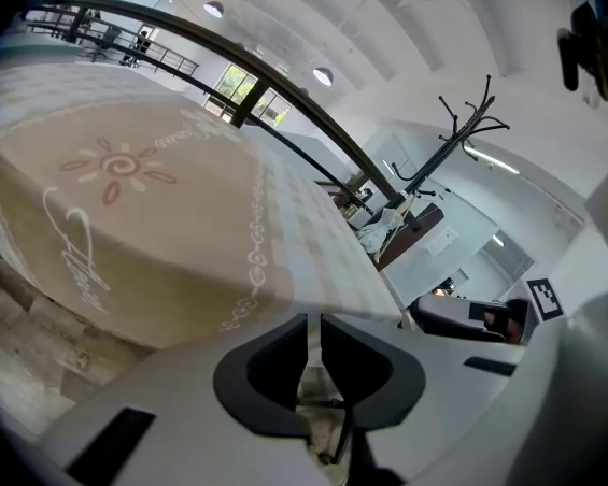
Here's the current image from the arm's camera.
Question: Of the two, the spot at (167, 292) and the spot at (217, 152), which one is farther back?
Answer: The spot at (217, 152).

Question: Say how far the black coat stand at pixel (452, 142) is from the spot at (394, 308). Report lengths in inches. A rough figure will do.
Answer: 31 inches.

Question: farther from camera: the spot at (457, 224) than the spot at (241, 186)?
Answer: Yes.

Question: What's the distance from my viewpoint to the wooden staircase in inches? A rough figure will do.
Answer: Not in view.

